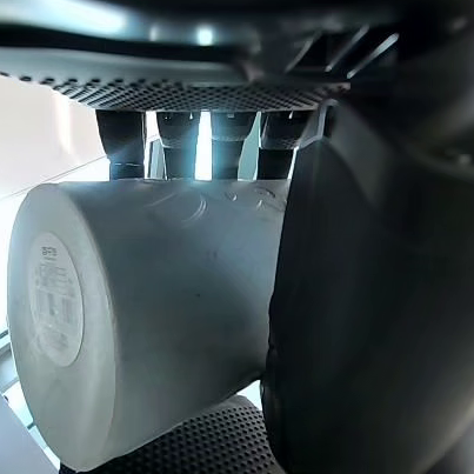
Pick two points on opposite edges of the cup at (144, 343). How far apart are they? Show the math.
Actual size: about 6.2 cm
Edges: (143, 445), (148, 179)
Size in pixels = sqrt((148 - 143)^2 + (445 - 179)^2) = 266 px
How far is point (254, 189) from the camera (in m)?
0.109
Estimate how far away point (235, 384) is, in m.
0.083
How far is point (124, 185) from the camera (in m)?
0.089
